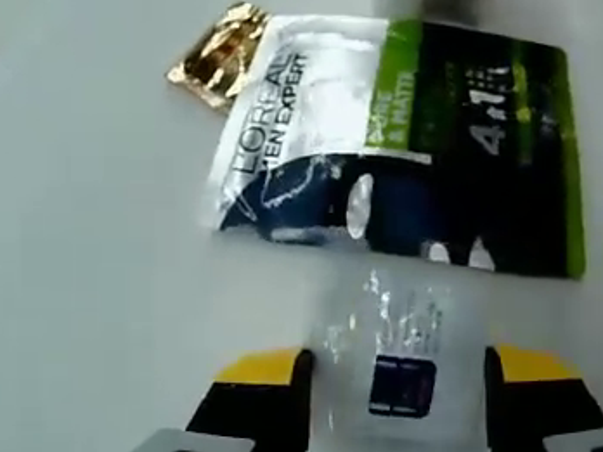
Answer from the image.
Estimate, in the real 3D scene, the distance from the point at (x=465, y=123) to the point at (x=321, y=137). Give it in centimetres. Round it.
=> 6
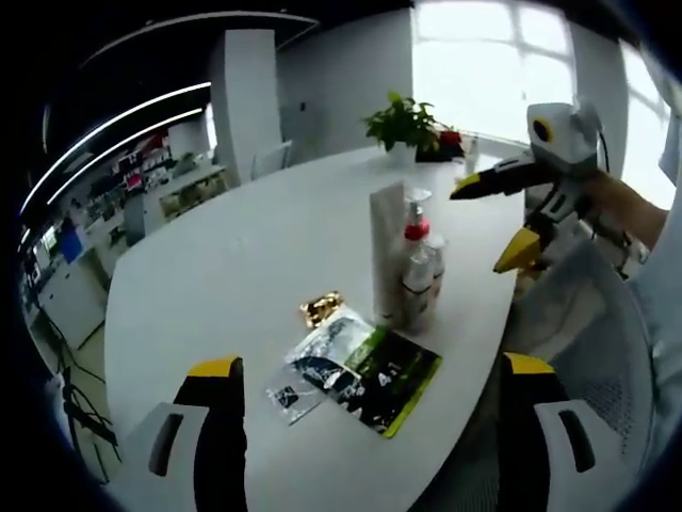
Estimate, in the real 3D scene, the distance from the point at (x=402, y=322) to the point at (x=308, y=106). Give it in centimetres. Round it.
=> 318
